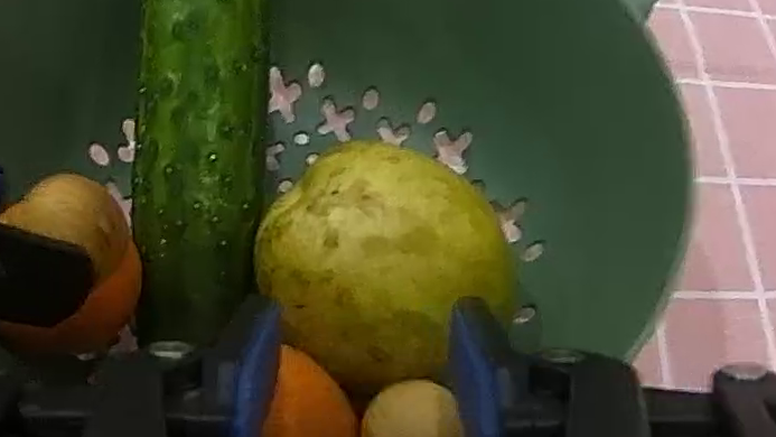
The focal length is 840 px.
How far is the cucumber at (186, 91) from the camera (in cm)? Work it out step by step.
Actual span ≈ 3.4 cm
Edge pixels: (138, 89), (267, 96)
Span in the image = √((267 − 138)² + (96 − 89)²) = 129 px
Distance = focal length × actual span / span in the image = 840 × 3.4 / 129 = 22.1 cm
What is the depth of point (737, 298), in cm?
24.9
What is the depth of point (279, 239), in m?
0.198
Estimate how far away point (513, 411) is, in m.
0.096
